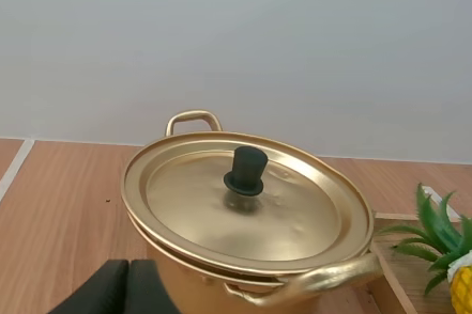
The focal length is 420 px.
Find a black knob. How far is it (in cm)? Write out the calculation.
Location: (249, 159)
Endpoints: (241, 195), (249, 146)
Apparent span = sqrt((249 - 241)^2 + (195 - 146)^2) = 50 px
Physical span ≈ 3.3 cm
Depth = focal length * physical span / apparent span = 420 * 3.3 / 50 = 27.7 cm
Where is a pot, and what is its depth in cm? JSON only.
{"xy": [252, 228], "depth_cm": 25.3}
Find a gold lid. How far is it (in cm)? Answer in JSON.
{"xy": [309, 220], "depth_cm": 26.8}
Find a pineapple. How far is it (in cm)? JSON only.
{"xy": [463, 261], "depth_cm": 27.5}
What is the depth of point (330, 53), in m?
0.441
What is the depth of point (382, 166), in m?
0.492
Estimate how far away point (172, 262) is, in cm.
24.2
